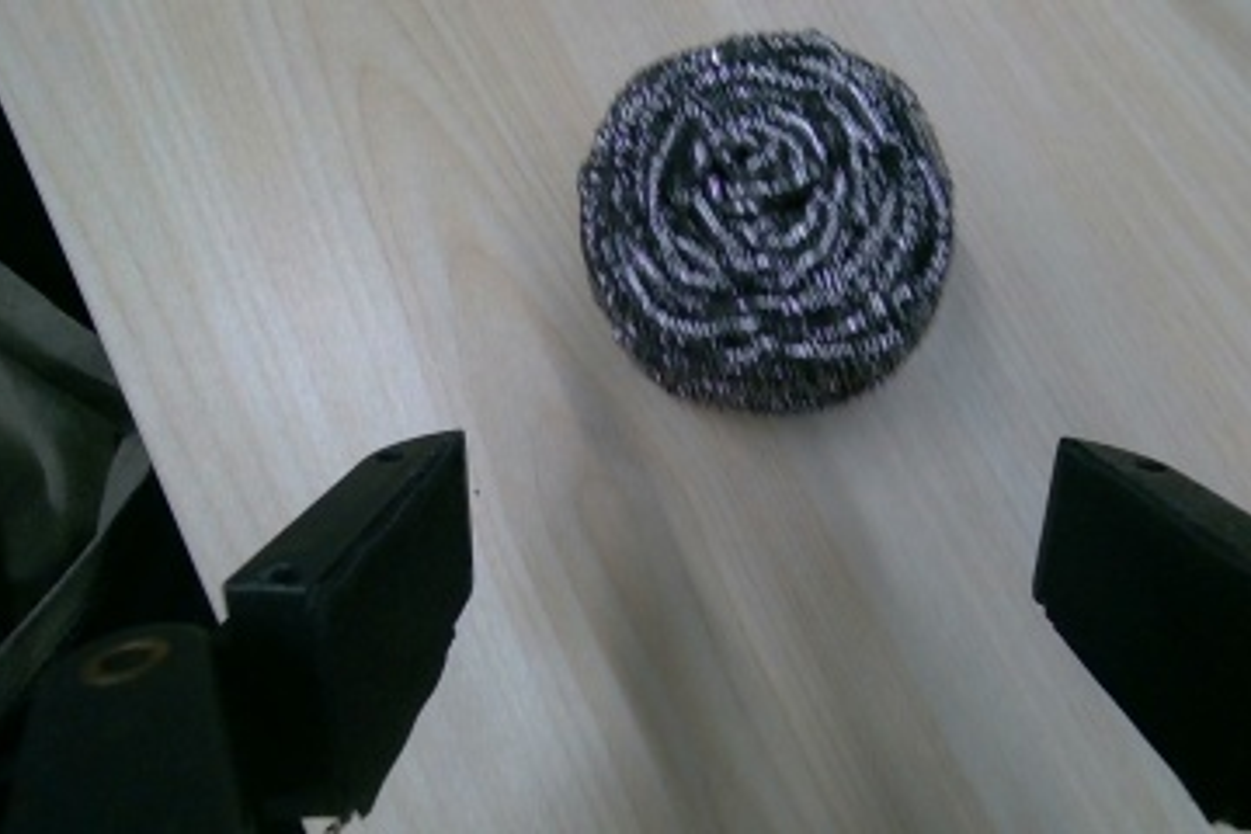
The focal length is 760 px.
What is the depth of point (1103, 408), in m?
0.141
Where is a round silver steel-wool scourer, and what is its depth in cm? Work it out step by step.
Position in the image: (766, 182)
Edges: (582, 224), (950, 224)
Size in pixels = 950 - 582 = 368 px
Actual size: about 5.4 cm
Depth = focal length * actual size / size in pixels = 760 * 5.4 / 368 = 11.2 cm
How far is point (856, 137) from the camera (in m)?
0.110
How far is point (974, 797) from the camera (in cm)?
13.2
